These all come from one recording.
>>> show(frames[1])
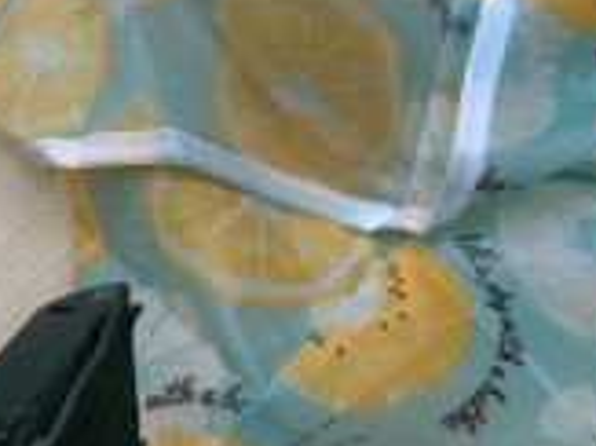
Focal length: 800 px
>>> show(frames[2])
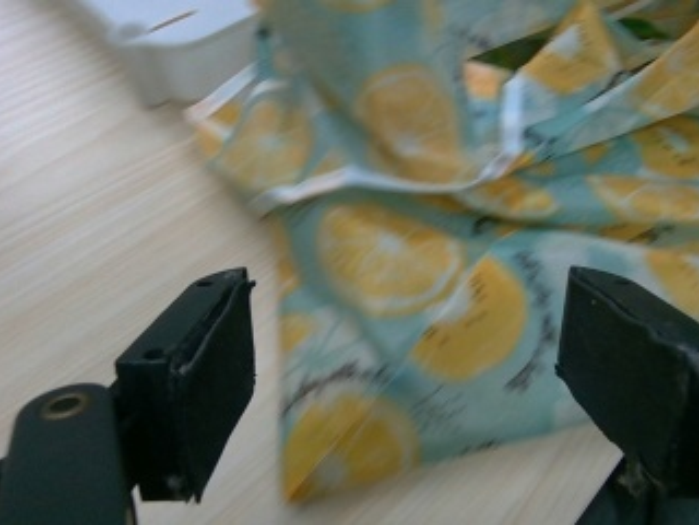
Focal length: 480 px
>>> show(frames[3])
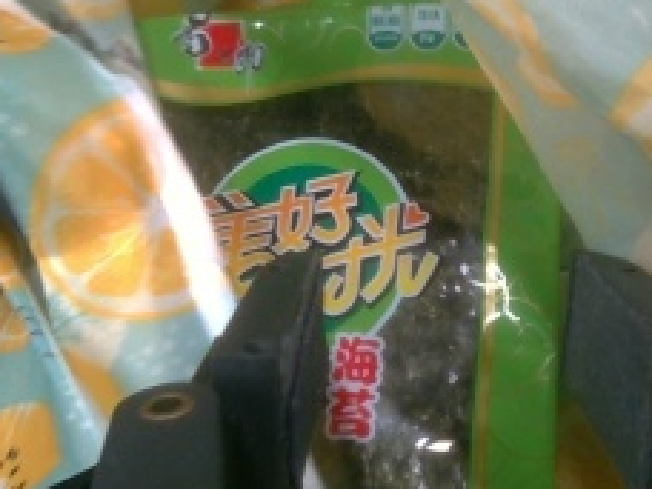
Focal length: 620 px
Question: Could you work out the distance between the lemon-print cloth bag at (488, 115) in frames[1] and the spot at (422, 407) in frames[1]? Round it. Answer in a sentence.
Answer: They're about 6 cm apart.

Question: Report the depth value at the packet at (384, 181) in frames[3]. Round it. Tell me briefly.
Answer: Close to 13 cm.

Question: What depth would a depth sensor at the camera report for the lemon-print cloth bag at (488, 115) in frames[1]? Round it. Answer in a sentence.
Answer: It's about 17 cm away.

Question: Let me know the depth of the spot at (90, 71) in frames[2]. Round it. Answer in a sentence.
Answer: The spot at (90, 71) in frames[2] sits about 26 cm away.

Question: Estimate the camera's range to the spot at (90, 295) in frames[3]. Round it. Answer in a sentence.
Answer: The depth is 13 cm.

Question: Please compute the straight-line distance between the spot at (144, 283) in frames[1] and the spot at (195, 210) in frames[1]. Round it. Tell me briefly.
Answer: About 2 cm apart.

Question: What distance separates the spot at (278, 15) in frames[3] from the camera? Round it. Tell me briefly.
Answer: Depth: 15 cm.

